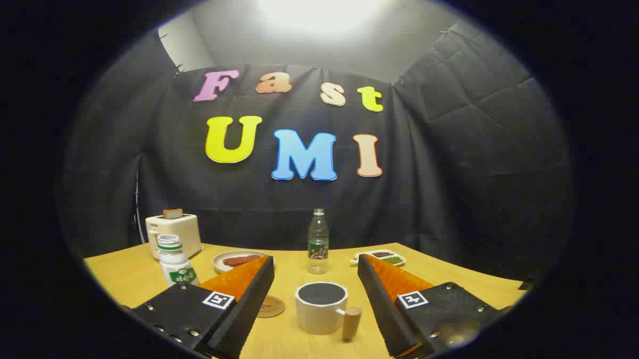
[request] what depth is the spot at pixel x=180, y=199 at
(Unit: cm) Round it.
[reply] 68
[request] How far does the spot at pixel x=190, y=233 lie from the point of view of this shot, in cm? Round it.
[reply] 45
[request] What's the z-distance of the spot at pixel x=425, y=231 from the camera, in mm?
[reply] 828
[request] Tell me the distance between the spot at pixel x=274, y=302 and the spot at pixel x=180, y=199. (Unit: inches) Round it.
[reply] 31
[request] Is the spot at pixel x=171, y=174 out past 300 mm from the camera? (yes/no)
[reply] Yes.
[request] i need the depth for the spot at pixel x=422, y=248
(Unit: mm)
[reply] 814
